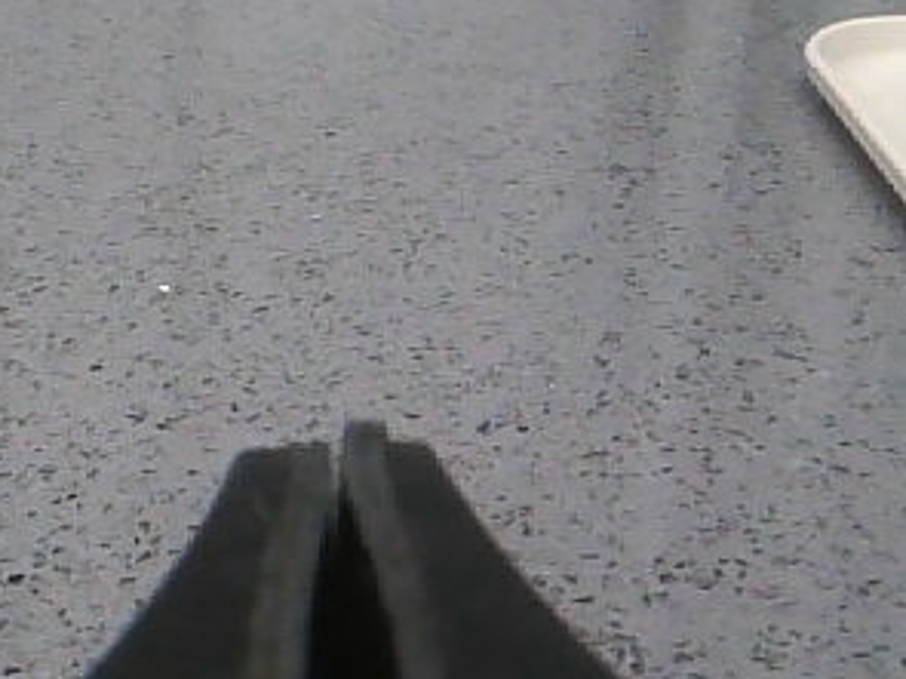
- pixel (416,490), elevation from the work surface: 8.9 cm
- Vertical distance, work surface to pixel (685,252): 0.0 cm
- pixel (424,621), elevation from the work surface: 9.4 cm
